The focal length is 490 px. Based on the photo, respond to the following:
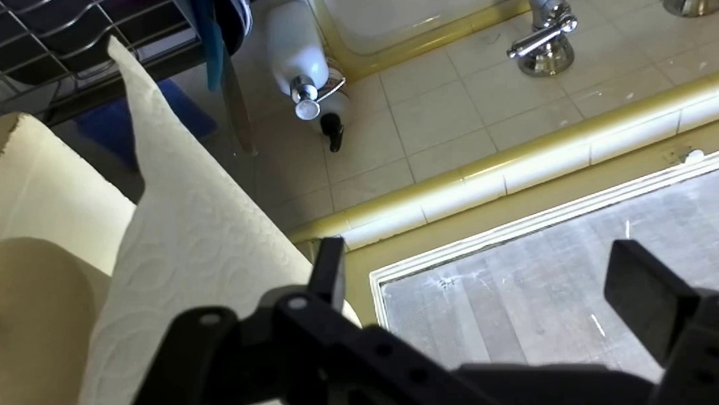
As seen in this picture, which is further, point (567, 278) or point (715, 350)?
point (567, 278)

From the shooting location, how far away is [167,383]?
9.0 centimetres

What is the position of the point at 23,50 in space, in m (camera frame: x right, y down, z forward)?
(-0.405, -0.184, 0.611)

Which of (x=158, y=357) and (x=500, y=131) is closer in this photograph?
(x=158, y=357)

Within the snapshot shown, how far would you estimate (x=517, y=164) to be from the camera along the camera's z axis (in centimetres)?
58.1

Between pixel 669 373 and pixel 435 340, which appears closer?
pixel 669 373

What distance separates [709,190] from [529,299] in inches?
10.52

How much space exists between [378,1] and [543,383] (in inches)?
27.60

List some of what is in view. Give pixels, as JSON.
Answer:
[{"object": "tissue paper", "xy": [197, 260]}]

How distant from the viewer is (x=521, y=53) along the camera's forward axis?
0.552 metres

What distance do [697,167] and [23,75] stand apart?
0.833 m

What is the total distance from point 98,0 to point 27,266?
0.513 m

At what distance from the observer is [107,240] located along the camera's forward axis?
379 millimetres

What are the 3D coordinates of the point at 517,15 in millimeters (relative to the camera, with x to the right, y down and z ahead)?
(238, -281, 726)

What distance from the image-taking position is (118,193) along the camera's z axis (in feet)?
1.349

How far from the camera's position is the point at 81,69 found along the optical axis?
24.96 inches

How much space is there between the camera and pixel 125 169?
819 mm

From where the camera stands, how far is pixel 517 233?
60.6 cm
